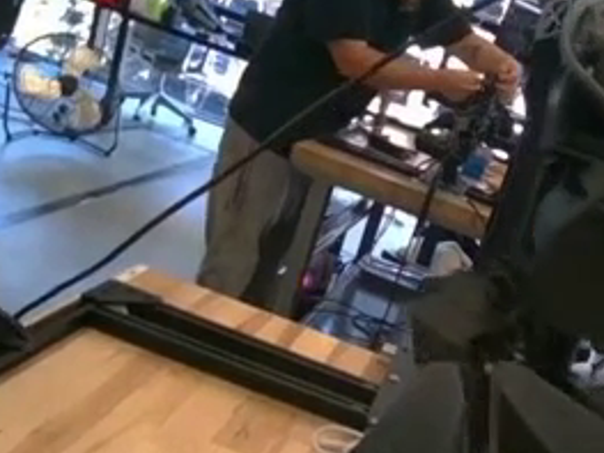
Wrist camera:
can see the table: true
